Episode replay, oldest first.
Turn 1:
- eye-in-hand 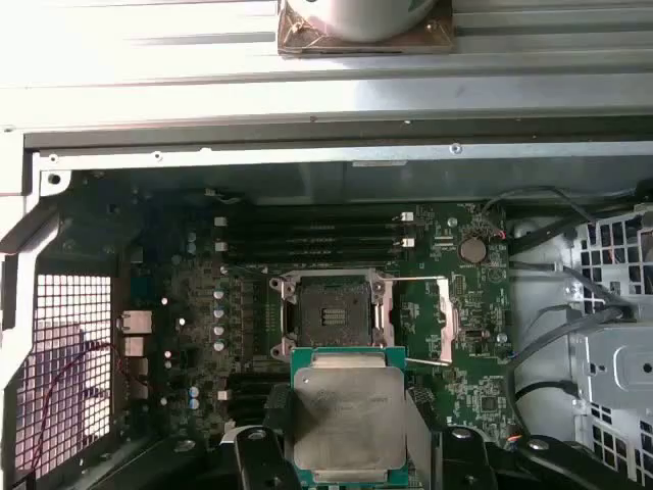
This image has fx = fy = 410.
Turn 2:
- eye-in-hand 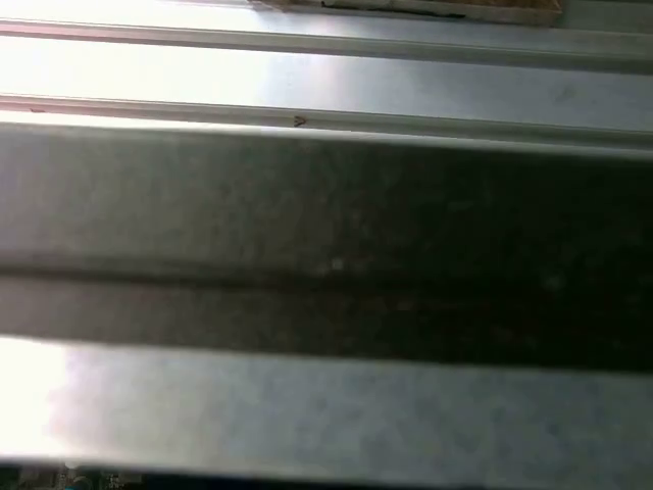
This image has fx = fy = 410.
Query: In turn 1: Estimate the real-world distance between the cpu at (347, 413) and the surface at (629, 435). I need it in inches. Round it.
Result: Best guess: 10 inches.
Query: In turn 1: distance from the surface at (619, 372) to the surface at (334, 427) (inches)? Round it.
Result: ~8 inches
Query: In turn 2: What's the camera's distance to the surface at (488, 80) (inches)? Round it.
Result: 8 inches from the camera.
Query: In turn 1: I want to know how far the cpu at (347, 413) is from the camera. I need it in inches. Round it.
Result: Estimated at 6 inches.
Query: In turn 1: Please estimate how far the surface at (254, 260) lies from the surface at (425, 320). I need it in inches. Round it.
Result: Roughly 6 inches in a straight line.
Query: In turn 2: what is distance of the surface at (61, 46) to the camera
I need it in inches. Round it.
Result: I'd estimate 8 inches.
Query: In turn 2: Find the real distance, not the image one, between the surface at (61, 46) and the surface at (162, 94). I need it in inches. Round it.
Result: I get 2 inches.
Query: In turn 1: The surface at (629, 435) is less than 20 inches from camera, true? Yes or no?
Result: Yes
